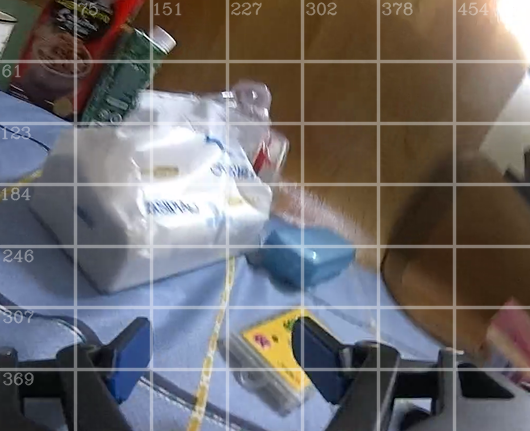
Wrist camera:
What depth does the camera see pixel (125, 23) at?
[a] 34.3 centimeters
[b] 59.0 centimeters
a
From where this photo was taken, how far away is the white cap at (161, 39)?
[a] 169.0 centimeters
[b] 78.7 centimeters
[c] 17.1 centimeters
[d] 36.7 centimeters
d
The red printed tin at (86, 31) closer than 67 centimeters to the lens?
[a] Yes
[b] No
a
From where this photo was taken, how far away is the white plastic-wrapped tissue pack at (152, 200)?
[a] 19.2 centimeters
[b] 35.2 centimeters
a
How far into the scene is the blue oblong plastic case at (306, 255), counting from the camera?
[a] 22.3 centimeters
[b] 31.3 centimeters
b
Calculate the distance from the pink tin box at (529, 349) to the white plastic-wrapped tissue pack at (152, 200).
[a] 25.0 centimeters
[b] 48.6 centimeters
b
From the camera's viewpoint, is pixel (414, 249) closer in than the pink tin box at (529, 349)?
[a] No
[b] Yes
a
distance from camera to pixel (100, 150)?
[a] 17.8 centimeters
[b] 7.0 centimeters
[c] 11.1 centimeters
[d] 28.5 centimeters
a
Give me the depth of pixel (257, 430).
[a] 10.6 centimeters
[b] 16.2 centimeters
b
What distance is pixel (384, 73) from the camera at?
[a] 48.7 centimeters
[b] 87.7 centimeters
a
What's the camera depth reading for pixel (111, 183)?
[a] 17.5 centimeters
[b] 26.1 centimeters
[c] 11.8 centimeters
a
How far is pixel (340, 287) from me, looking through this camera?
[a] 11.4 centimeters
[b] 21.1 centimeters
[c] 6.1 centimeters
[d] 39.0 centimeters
d
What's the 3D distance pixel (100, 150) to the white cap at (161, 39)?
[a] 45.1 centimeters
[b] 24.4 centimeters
b
